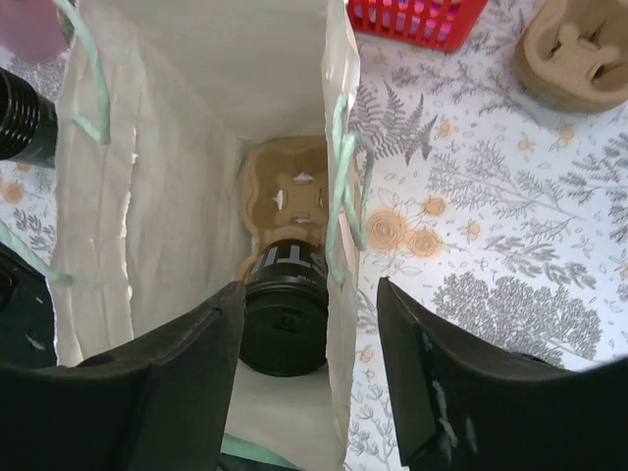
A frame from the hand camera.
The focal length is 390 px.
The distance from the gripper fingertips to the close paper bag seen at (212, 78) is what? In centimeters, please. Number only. 18.1
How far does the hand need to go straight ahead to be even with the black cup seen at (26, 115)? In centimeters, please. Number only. 24.1
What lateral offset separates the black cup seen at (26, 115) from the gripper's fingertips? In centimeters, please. 27.3 left
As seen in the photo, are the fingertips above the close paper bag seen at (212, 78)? no
